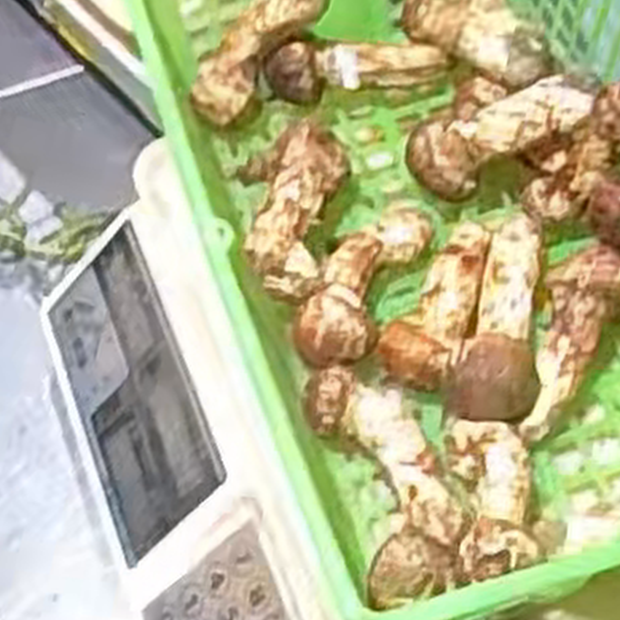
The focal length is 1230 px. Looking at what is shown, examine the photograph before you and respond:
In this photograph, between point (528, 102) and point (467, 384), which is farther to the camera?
point (528, 102)

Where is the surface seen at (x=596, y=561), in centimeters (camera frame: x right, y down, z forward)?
(9.5, 8.4, 40.0)

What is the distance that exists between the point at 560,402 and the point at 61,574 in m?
0.288

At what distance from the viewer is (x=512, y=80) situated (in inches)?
23.30

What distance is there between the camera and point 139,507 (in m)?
0.617

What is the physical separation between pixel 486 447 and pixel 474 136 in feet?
0.509

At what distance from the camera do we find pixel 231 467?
571mm

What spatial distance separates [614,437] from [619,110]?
0.145 m

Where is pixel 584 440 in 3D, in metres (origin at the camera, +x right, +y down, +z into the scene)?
(0.122, 0.058, 0.540)

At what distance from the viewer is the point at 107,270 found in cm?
66.6

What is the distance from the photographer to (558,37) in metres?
0.630

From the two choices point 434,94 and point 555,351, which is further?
point 434,94

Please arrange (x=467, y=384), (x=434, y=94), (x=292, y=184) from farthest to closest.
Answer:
1. (x=434, y=94)
2. (x=292, y=184)
3. (x=467, y=384)

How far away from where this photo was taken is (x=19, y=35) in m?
0.877

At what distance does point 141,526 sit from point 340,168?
0.201m

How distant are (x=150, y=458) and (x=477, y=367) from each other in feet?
0.639

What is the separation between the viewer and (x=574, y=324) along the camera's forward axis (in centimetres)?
52.7

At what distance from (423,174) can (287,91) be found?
0.285 ft

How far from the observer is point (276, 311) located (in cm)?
55.3

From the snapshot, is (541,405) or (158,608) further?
(158,608)

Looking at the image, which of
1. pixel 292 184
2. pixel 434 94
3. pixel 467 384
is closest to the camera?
pixel 467 384

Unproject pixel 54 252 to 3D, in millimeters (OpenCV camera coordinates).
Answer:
(-153, -35, 756)

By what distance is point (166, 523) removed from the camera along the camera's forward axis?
23.47 inches
